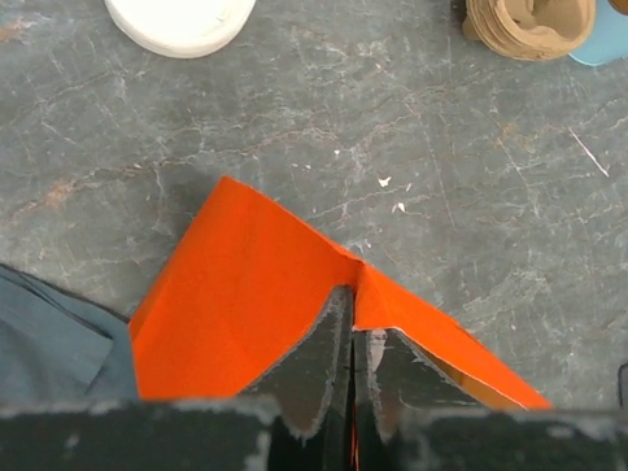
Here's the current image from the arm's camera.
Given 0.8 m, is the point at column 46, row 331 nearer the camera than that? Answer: yep
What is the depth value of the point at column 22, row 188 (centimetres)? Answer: 35.5 cm
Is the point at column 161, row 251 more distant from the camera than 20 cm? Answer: yep
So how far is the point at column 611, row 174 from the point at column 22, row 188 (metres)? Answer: 0.511 m
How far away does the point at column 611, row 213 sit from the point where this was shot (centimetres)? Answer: 54.0 cm
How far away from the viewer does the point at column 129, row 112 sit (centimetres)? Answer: 37.5 cm
